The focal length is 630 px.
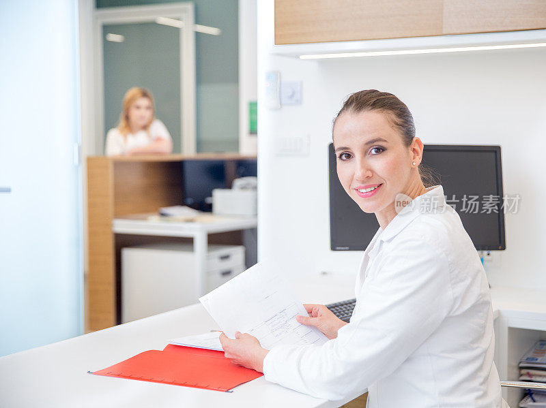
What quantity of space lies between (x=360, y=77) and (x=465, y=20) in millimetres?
605

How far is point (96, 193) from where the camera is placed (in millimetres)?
4207

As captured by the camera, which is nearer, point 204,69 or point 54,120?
point 54,120

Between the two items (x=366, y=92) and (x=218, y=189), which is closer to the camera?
(x=366, y=92)

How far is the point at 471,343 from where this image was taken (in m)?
1.20

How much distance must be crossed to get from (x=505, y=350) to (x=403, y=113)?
1.02 m

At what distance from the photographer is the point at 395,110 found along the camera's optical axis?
1316mm

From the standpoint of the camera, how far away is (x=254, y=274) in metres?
1.46

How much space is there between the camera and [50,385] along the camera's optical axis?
1.25m

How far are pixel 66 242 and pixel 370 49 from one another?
1.83 m

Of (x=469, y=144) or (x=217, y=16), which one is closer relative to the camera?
(x=469, y=144)

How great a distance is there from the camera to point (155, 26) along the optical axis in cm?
675

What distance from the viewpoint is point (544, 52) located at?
2.31 meters

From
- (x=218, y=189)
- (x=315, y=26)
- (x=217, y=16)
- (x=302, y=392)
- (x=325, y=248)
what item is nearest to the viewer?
(x=302, y=392)

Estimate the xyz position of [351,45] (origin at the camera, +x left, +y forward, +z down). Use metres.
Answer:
(-0.27, 2.19, -0.55)

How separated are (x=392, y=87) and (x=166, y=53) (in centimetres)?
460

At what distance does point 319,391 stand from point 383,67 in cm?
166

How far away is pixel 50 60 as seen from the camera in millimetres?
3088

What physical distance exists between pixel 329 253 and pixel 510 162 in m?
0.80

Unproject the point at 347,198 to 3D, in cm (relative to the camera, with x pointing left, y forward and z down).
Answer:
(-26, 227, -2)

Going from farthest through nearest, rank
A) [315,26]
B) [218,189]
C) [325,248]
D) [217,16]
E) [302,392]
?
[217,16] > [218,189] > [325,248] > [315,26] > [302,392]

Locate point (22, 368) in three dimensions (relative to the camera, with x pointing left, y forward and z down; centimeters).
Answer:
(53, 135, 35)

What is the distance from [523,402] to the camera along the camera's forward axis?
2020 millimetres
